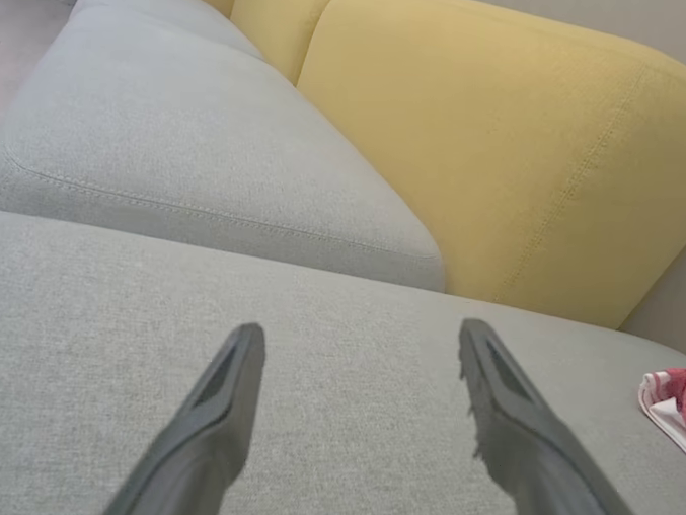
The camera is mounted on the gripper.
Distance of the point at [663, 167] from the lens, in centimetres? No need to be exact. around 61 centimetres
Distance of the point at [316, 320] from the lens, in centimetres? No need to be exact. around 32 centimetres
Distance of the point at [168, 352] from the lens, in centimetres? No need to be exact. around 24 centimetres
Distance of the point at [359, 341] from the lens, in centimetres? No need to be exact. around 31 centimetres
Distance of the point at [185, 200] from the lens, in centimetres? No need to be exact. around 51 centimetres
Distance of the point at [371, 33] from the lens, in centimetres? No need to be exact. around 113 centimetres
